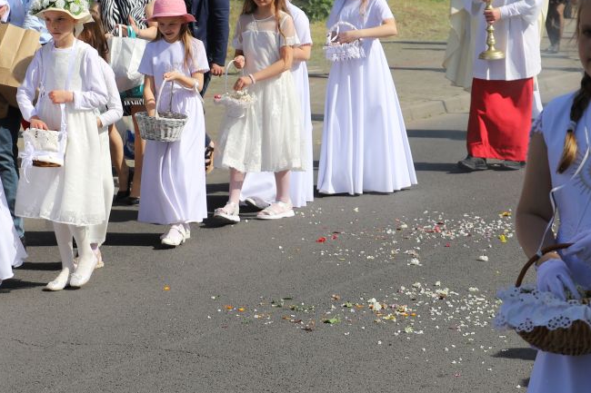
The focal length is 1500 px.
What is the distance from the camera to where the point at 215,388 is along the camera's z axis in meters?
6.58

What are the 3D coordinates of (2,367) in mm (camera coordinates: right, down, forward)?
(-1365, 797, 6896)

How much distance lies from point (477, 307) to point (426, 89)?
9.61 metres

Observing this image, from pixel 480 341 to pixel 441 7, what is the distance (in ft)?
69.4

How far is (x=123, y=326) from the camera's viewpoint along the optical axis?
301 inches

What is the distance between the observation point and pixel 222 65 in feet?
34.1

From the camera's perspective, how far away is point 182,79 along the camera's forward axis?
31.3ft

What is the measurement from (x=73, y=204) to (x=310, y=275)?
1.47 meters

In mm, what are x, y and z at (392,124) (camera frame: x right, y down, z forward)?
(747, -556, 11652)

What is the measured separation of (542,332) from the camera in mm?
3750

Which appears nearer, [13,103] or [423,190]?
[13,103]

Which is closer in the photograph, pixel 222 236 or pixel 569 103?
pixel 569 103

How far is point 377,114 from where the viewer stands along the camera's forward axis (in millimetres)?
11652

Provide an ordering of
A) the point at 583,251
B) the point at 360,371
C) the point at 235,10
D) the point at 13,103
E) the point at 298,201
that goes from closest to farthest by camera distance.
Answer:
the point at 583,251
the point at 360,371
the point at 13,103
the point at 298,201
the point at 235,10

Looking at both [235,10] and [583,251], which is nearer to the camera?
[583,251]

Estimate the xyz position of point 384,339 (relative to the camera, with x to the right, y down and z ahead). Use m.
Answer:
(0.44, 0.71, 7.44)

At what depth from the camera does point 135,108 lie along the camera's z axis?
1088 centimetres

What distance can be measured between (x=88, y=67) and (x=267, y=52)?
235cm

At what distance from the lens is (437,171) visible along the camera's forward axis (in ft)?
41.4

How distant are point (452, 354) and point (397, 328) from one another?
506 millimetres

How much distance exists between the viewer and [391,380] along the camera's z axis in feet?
22.2

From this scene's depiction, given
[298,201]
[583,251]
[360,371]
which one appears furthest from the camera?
[298,201]

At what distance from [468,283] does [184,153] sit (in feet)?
6.70
